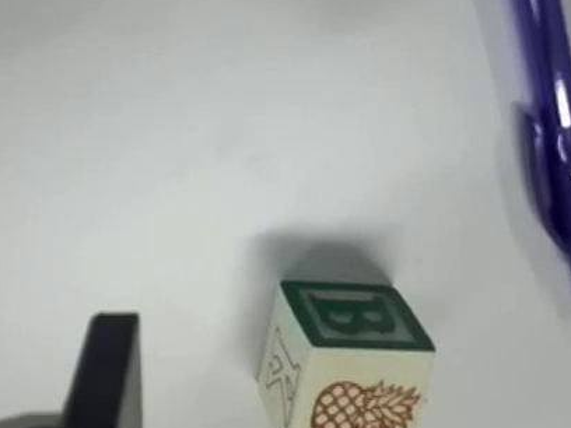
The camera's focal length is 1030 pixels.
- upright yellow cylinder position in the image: No upright yellow cylinder visible.
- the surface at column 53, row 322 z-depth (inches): 9.3
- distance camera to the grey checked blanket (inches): Not in view.
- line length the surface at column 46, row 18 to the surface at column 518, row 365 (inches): 6.0
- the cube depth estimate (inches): 8.9
